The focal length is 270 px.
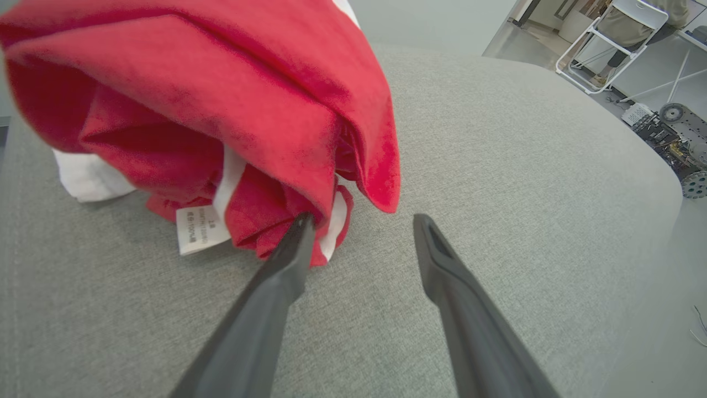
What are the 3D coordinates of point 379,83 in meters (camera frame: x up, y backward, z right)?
(0.049, -0.114, 0.011)

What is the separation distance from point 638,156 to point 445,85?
1.294 ft

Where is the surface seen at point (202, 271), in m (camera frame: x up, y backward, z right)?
(-0.038, -0.143, -0.079)

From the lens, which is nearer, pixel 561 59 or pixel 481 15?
pixel 481 15

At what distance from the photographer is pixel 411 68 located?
1.209ft

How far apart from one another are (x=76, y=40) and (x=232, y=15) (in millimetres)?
43

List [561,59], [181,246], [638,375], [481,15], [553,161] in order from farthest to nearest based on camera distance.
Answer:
[561,59] → [481,15] → [553,161] → [638,375] → [181,246]

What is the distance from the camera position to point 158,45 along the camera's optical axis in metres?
0.07

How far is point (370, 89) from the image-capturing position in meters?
0.11

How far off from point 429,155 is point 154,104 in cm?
22.0

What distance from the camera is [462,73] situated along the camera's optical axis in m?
0.42

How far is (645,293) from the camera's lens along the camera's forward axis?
0.792 ft

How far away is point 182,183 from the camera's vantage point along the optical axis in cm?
10.3

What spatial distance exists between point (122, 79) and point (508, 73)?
1.920 ft

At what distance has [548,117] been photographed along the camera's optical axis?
1.363ft

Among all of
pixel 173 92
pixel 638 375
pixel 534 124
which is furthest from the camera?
pixel 534 124

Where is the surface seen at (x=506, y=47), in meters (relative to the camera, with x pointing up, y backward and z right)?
(1.484, -2.602, 1.513)

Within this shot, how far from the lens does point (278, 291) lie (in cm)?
7.5

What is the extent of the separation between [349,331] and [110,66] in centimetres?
14.5

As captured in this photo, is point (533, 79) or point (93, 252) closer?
point (93, 252)

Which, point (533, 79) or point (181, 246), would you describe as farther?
point (533, 79)

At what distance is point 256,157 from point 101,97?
5.2cm

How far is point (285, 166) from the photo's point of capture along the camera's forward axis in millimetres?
86
